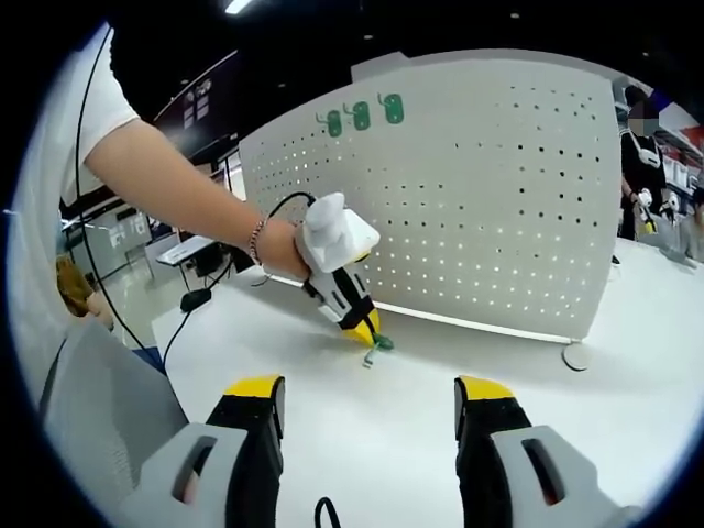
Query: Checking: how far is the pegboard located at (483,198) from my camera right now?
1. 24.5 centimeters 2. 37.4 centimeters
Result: 1.
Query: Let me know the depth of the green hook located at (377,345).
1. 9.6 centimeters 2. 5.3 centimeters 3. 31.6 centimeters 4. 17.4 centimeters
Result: 3.
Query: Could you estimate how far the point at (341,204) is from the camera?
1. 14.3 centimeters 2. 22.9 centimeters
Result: 2.
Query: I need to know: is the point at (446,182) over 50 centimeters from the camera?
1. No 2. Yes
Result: 1.
